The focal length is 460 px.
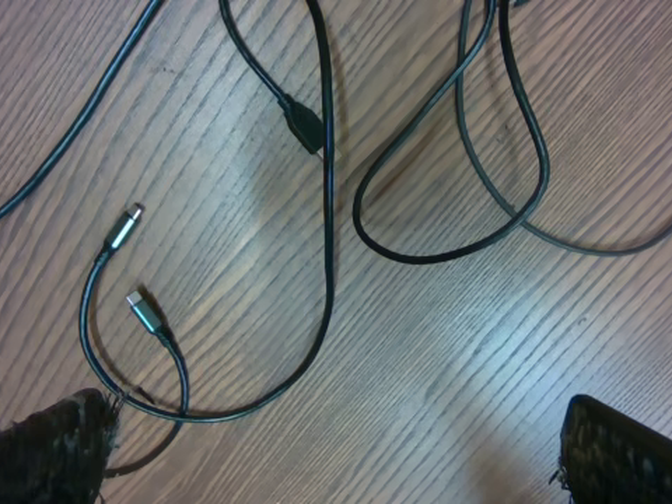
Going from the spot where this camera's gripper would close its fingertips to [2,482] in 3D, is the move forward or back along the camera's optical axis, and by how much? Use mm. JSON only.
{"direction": "back", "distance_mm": 30}

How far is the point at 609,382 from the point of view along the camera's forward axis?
0.33 metres

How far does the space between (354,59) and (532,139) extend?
0.12m

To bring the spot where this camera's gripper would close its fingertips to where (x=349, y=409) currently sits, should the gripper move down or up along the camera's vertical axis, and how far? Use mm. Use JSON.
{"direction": "down", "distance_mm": 78}

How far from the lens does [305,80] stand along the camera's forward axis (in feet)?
0.86

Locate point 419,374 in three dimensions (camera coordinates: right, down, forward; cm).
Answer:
(5.8, 8.6, 31.7)

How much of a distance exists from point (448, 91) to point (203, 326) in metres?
0.21

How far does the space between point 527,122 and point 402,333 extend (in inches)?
6.10

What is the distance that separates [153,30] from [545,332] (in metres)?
0.31

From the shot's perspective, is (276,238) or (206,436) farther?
(206,436)

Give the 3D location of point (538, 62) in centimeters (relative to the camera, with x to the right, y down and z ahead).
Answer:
(12.0, -11.3, 26.5)

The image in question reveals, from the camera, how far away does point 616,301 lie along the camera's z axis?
0.31 m

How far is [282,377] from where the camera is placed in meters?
0.31

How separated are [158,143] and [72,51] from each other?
67mm

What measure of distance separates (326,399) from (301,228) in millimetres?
124

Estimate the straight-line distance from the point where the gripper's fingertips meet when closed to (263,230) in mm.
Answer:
203

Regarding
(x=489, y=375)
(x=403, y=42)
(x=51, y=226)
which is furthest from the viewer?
(x=489, y=375)

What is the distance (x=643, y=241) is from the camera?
29.7cm

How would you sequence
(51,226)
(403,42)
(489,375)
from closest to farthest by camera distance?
(403,42)
(51,226)
(489,375)

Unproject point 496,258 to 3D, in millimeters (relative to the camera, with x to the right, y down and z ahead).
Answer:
(106, 4, 297)

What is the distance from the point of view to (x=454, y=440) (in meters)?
0.33

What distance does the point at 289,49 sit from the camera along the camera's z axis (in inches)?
10.20

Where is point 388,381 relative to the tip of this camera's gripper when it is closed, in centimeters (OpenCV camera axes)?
(3.5, 5.6, 22.3)

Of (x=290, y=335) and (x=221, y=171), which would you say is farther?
(x=290, y=335)

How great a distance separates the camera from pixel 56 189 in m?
0.28

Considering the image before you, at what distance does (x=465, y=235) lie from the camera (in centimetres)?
29.2

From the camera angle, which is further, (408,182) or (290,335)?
(290,335)
